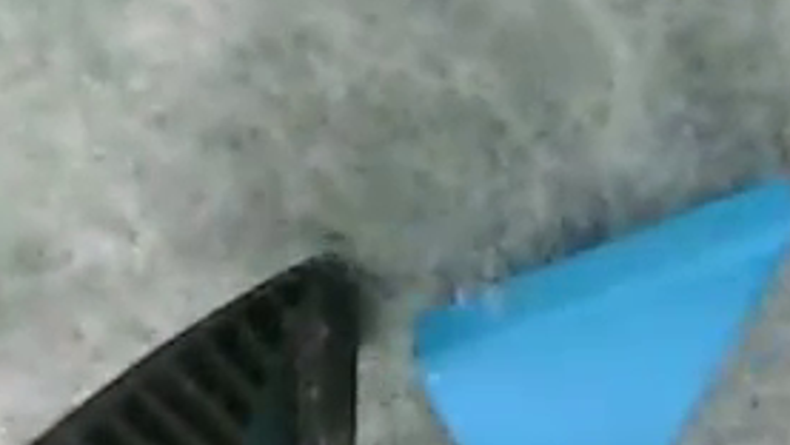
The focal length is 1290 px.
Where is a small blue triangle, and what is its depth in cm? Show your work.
Position in the image: (603, 357)
Opposite edges: (489, 287), (694, 406)
Apparent size = sqrt((694 - 489)**2 + (406 - 287)**2) = 237 px
Real size ~ 2.0 cm
Distance from the camera = focal length * real size / apparent size = 1290 * 2.0 / 237 = 10.9 cm
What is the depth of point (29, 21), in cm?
10.9
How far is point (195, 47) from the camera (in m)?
0.11
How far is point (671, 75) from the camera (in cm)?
10.8
